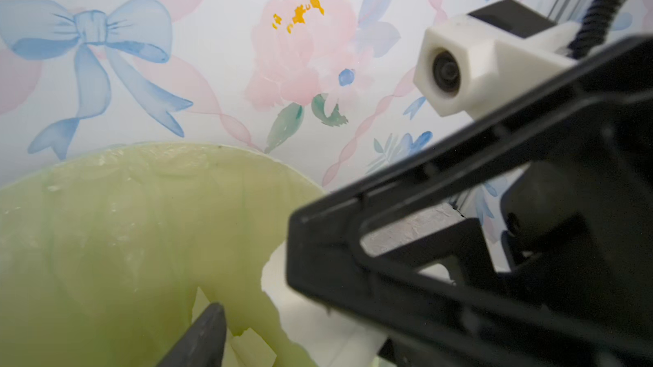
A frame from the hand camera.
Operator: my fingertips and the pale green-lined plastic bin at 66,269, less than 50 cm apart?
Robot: yes
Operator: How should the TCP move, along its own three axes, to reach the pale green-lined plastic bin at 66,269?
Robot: 19.2 cm left; 8.3 cm down; 9.3 cm forward
